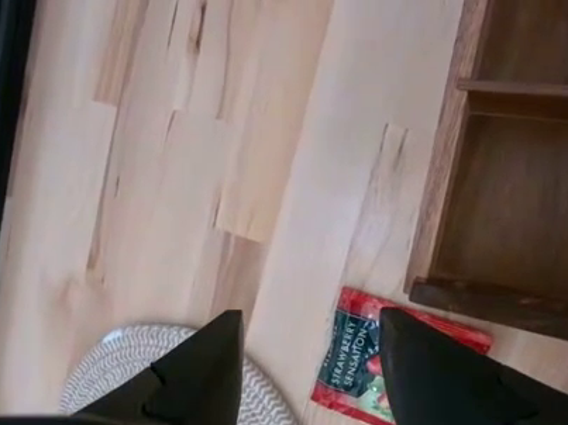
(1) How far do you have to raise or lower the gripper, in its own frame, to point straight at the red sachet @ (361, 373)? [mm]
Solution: down 85
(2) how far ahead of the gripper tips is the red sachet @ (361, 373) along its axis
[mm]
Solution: 104
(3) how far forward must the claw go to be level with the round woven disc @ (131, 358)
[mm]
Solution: 158
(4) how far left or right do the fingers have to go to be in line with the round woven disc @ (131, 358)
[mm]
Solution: left 101
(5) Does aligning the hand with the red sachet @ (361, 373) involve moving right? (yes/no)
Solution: Yes
